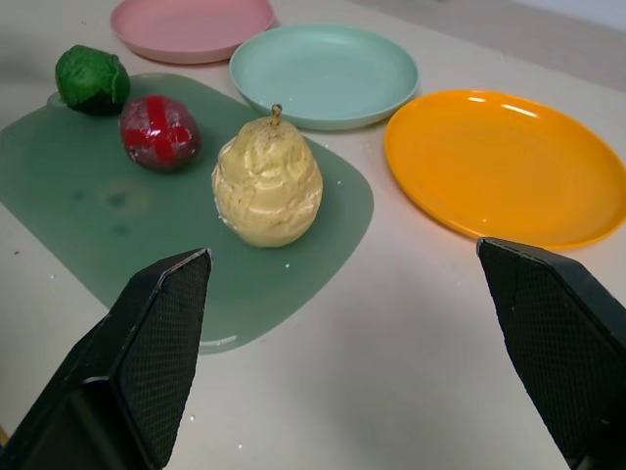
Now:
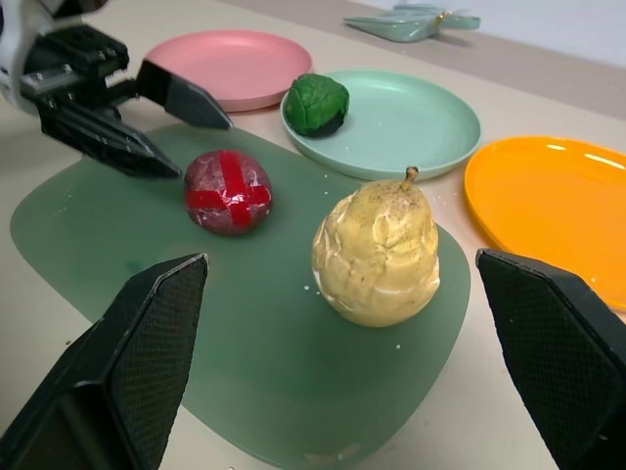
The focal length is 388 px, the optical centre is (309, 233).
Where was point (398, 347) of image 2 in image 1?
[288, 264]
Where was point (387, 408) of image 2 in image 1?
[264, 310]
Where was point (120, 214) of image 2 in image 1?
[73, 153]
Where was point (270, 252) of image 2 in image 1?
[196, 186]
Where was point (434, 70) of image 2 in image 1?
[398, 24]
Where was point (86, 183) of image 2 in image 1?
[47, 126]
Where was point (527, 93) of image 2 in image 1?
[485, 48]
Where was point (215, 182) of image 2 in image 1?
[141, 122]
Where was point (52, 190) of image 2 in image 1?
[17, 132]
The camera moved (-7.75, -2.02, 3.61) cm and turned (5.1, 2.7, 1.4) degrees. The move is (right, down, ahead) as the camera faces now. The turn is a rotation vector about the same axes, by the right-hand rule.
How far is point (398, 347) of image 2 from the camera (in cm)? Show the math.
In image 1: (288, 264)
Lens distortion: small
With the camera's turn undone = (288, 264) rotated by (-5.1, -2.7, -1.4) degrees = (270, 300)
Shift in x = 270 − 398 = -128 px
Pixels from centre = 270 − 309 = -39 px
Depth = (focal length × move right − pixels from centre × move ahead) / shift = (388 × (-7.75) − (-39) × 3.61) / (-128) = (-3007 − (-140.79)) / (-128) = -2866.21 / (-128) = 22.4 cm
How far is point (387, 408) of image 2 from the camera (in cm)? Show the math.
In image 1: (264, 310)
Lens distortion: small
With the camera's turn undone = (264, 310) rotated by (-5.1, -2.7, -1.4) degrees = (247, 349)
Shift in x = 247 − 387 = -140 px
Pixels from centre = 247 − 309 = -62 px
Depth = (focal length × move right − pixels from centre × move ahead) / shift = (388 × (-7.75) − (-62) × 3.61) / (-140) = (-3007 − (-223.82)) / (-140) = -2783.18 / (-140) = 19.9 cm
